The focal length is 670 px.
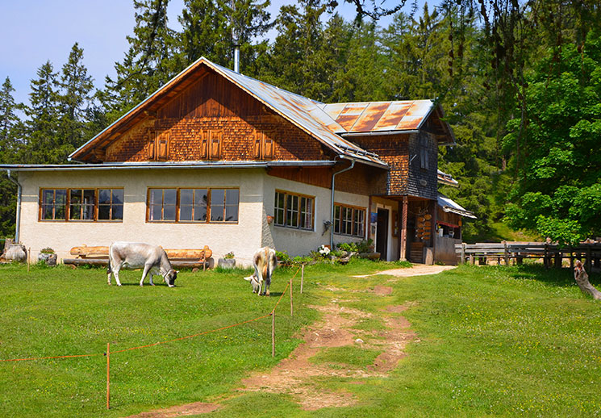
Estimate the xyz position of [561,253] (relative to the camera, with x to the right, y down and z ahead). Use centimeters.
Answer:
(1136, 195, 2944)

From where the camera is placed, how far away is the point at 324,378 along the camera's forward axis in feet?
43.5

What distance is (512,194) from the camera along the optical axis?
88.4 ft

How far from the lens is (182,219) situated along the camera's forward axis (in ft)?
93.0

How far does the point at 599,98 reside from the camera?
23516mm

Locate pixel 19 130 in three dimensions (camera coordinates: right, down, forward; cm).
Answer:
(-2562, -718, 6159)

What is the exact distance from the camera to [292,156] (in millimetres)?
29594

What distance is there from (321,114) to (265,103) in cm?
725

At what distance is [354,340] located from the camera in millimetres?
16578

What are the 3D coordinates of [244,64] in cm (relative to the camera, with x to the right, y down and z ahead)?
(-441, -1131, 5272)

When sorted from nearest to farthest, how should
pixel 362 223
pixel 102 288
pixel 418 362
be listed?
pixel 418 362, pixel 102 288, pixel 362 223

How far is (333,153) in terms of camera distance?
2883cm

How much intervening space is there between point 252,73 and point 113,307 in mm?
37245

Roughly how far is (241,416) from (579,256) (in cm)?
2236

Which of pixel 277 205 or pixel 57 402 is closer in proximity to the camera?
pixel 57 402

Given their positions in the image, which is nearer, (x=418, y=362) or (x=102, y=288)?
(x=418, y=362)

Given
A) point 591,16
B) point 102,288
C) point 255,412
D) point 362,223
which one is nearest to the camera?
point 591,16

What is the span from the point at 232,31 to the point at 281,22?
4.22 metres

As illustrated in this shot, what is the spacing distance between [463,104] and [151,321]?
39.5 feet

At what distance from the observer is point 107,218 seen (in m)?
29.3

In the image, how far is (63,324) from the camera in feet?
51.9

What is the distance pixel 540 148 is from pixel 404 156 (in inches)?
307

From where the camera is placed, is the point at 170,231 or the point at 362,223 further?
the point at 362,223
